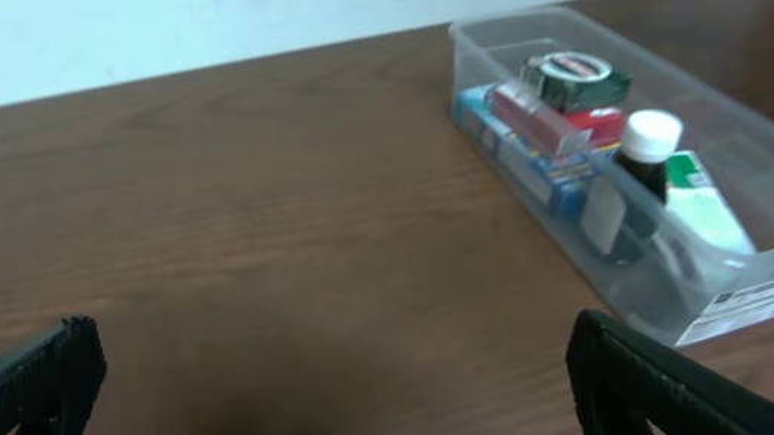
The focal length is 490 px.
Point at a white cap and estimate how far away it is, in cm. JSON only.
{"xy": [654, 127], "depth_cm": 30.0}
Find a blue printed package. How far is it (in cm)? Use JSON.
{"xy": [552, 178], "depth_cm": 38.5}
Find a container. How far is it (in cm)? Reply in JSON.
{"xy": [700, 290], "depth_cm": 25.7}
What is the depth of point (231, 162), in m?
0.486
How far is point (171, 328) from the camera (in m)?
0.342
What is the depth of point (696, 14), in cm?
68.4
